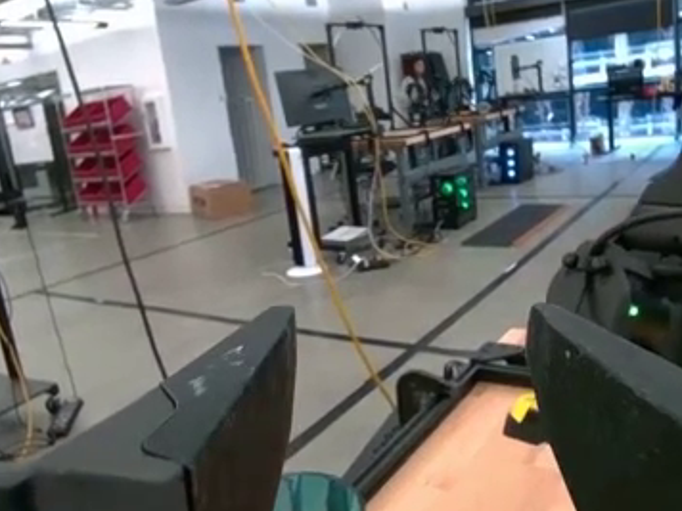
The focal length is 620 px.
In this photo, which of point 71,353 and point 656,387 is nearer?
point 656,387

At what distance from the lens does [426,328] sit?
3.39 m

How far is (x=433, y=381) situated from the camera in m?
0.78

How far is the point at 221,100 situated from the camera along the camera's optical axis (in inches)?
278.10

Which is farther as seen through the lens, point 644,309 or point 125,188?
point 125,188

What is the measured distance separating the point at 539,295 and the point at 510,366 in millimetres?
2965

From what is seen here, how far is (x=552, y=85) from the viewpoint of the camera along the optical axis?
20.227ft

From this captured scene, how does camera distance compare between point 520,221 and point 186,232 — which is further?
point 186,232

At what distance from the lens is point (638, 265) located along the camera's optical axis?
406mm

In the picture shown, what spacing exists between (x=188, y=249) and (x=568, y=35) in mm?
4274

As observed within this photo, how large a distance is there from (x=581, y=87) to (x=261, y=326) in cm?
668.3

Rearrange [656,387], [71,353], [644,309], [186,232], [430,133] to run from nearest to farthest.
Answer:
[656,387] → [644,309] → [71,353] → [430,133] → [186,232]

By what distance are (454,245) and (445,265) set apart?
0.45m

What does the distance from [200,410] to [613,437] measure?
53 mm

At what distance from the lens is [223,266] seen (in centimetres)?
508.7

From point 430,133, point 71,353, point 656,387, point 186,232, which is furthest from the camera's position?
point 186,232

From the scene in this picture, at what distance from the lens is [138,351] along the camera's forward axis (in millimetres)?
3570

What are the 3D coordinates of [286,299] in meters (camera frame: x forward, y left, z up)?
(4.117, 0.354, -0.286)

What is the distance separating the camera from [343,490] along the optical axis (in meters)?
0.38

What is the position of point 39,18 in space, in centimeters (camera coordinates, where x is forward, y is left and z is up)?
(631.4, 307.8, 242.8)

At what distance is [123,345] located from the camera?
11.990 ft

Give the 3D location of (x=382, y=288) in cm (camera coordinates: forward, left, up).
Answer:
(418.7, -28.1, -21.6)

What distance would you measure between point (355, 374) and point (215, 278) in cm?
214.9
